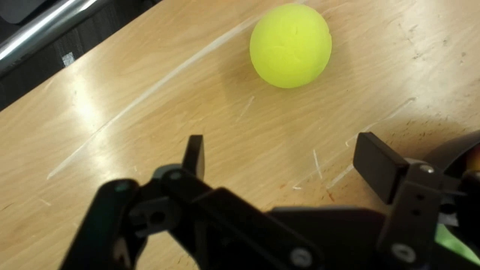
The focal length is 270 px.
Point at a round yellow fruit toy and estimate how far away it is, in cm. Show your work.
Position in the image: (290, 45)
Opposite edges: (250, 59), (329, 33)
Size in the image = √((329 − 250)² + (59 − 33)²) = 83 px
Real size ≈ 6.0 cm
Distance = focal length × real size / size in the image = 270 × 6.0 / 83 = 19.5 cm
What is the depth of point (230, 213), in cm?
8.5
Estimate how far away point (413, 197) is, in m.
0.090
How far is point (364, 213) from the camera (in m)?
0.092
